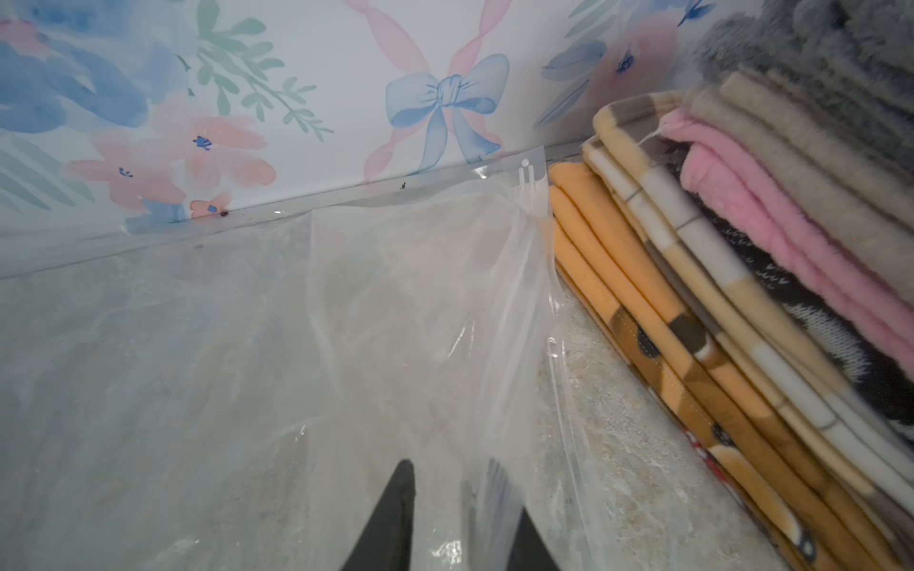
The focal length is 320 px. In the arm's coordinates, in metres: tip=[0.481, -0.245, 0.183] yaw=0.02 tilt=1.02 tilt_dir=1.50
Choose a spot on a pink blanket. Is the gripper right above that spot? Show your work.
Pink blanket: at (721, 173)
Going straight down, the gripper lands at: (420, 488)
Error right in the image ≈ 0.206 m
Error up in the image ≈ 0.185 m
Image right, in the arm's axes = (cos(yaw), sin(yaw)) = (cos(0.02), sin(0.02)) = (1.000, 0.020)
Image up, in the arm's axes = (-sin(yaw), cos(yaw)) = (-0.020, 1.000)
Move = error right × image right + error up × image up = 0.206 × (1.000, 0.020) + 0.185 × (-0.020, 1.000) = (0.202, 0.189) m
Target = tip + move = (0.481, -0.245) + (0.202, 0.189) = (0.683, -0.056) m
Length of the move = √(0.202² + 0.189²) = 0.277 m
Lined up (within 0.02 m)? 0.277 ≥ 0.02, so no
